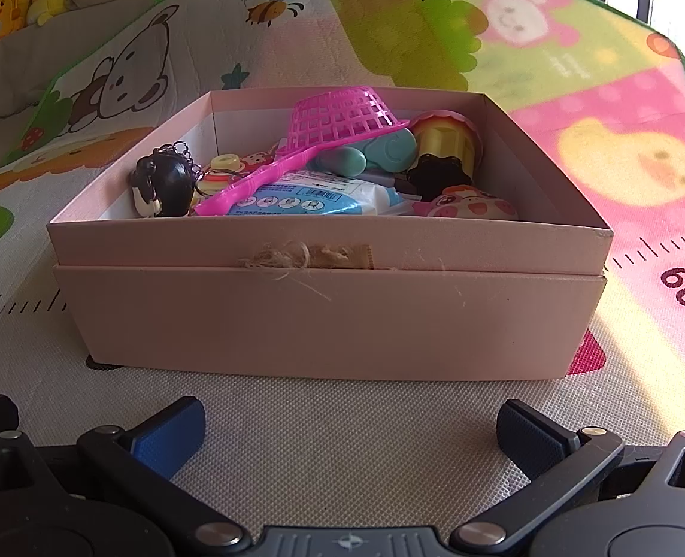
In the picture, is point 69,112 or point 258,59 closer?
point 258,59

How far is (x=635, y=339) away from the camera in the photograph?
0.586 feet

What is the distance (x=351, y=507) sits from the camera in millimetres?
126

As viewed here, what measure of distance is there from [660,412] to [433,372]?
0.332 feet

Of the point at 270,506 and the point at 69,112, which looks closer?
the point at 270,506

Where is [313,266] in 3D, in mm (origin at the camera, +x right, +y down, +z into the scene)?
(-9, -4, 136)

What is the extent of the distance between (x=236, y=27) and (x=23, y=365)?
507 mm

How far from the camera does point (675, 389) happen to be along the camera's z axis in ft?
0.50

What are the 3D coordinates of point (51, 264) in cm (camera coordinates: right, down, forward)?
(-18.4, -1.1, 24.0)

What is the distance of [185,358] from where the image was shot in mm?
163

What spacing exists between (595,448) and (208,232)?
118 mm

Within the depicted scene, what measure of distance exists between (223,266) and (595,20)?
48.8 cm

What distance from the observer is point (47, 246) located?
26.0 cm

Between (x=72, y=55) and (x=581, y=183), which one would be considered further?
(x=72, y=55)

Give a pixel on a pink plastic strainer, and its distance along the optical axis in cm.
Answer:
(338, 120), 23.7 cm

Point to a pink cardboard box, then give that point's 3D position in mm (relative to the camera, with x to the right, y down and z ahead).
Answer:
(332, 312), at (-3, 11, 145)

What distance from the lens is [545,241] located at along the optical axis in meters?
0.13

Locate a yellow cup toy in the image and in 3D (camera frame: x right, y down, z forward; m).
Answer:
(449,141), at (0.066, -0.086, 0.265)

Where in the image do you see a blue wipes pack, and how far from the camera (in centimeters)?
(320, 194), 19.5 centimeters

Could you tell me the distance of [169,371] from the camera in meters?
0.17

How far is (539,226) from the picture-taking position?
126mm

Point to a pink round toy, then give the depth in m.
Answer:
[469,206], 0.203 m
